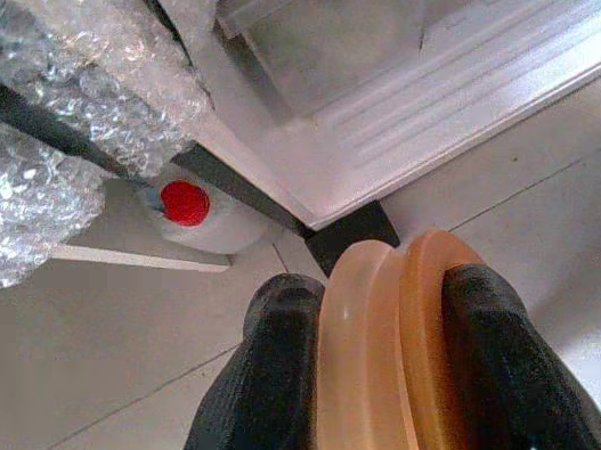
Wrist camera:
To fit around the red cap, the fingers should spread 4.7 centimetres.
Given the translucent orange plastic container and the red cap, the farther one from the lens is the red cap.
